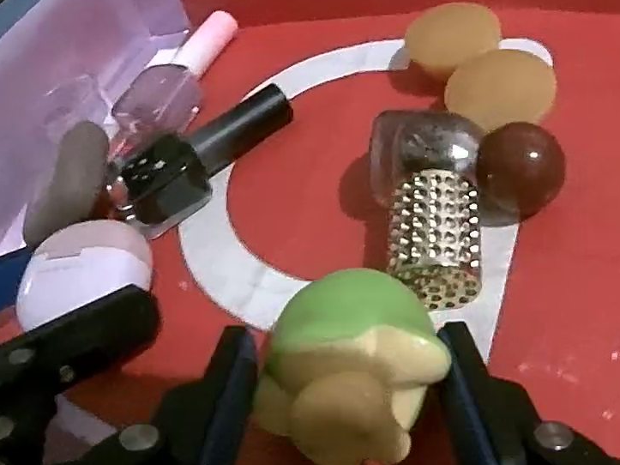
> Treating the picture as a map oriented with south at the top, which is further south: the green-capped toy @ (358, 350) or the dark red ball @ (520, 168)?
the dark red ball
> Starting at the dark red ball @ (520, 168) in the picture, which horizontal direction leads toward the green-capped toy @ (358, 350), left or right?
left
